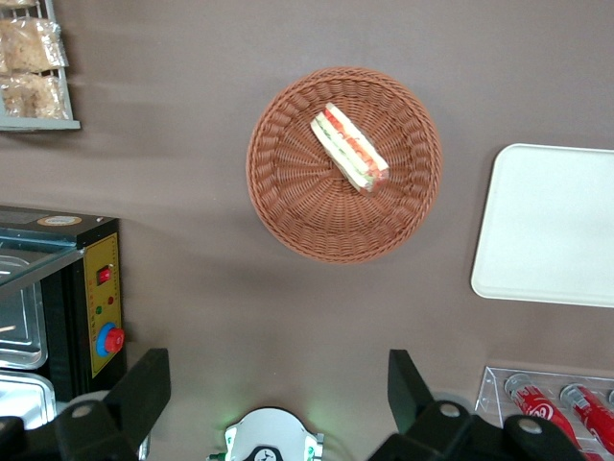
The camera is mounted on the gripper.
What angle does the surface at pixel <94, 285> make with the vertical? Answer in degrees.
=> About 0°
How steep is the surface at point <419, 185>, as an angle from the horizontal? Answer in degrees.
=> About 57°
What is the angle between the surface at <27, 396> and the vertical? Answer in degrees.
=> About 88°
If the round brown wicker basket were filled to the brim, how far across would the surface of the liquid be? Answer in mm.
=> About 277 mm
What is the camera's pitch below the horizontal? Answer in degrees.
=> About 75°
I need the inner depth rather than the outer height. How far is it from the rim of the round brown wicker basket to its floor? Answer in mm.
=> About 47 mm
